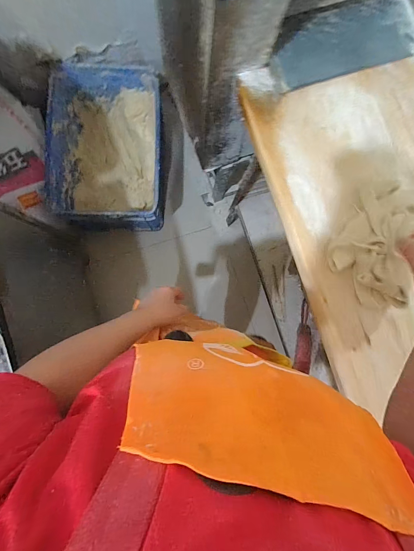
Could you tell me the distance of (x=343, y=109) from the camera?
1.894 ft

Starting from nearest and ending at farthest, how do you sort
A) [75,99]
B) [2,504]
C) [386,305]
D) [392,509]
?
[2,504] < [392,509] < [386,305] < [75,99]

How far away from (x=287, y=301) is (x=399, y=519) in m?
0.907

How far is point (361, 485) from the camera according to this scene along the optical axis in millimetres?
209

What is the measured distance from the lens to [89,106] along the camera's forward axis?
126.5 cm

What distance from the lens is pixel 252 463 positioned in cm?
19.6

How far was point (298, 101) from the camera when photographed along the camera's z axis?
57.0 cm

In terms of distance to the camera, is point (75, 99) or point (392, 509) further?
point (75, 99)

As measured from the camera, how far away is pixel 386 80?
0.580 metres

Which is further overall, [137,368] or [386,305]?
[386,305]

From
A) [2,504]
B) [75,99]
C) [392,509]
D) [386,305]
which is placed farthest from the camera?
[75,99]

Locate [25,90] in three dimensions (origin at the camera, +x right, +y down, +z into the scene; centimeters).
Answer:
(-72.1, -73.5, 110.3)

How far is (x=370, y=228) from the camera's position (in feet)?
1.776

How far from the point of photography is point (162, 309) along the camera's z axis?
1.666 ft

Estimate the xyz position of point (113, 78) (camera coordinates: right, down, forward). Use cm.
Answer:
(-37.9, -80.3, 112.8)

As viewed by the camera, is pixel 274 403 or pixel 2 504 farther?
pixel 274 403

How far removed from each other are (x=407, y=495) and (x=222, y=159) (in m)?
0.895

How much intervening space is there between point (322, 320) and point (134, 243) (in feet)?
3.162

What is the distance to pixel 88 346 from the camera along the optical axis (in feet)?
1.345

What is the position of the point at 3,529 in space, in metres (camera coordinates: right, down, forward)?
(-0.101, 0.126, 0.138)

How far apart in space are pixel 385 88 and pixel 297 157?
24.3cm

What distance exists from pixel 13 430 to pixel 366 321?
23.10 inches

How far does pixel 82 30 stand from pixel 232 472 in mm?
1367
